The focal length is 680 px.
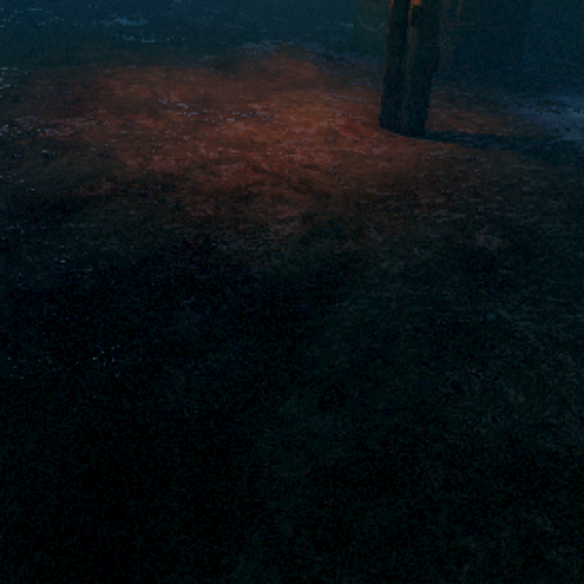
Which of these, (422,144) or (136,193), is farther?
(422,144)

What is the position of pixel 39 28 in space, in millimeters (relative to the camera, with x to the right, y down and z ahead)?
(-3795, -3989, 10860)

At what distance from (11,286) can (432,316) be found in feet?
8.83

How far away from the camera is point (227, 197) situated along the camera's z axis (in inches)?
239

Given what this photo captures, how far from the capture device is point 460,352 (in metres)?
3.97

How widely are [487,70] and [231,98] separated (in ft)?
15.0

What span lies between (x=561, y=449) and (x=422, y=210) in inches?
122

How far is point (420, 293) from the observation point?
15.1 ft

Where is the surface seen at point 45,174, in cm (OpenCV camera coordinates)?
(-214, -102, 623)

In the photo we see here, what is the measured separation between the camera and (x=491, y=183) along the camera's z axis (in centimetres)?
668

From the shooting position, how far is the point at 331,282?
4.94 m

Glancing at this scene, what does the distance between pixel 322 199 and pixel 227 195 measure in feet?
2.77

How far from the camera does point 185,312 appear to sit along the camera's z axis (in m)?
4.51

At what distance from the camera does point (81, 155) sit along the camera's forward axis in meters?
6.62

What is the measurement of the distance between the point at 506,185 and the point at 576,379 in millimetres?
3352

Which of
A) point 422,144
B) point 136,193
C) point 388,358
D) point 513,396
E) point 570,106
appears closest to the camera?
point 513,396

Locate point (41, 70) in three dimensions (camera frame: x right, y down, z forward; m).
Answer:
(-3.04, -2.70, 8.76)

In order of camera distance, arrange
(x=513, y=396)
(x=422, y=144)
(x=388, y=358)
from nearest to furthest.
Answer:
(x=513, y=396) → (x=388, y=358) → (x=422, y=144)

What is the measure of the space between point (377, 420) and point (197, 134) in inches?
188

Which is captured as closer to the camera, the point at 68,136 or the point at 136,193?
the point at 136,193

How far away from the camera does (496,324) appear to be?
4231mm

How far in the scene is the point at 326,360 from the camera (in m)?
3.86

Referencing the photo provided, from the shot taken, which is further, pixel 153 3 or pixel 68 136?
pixel 153 3
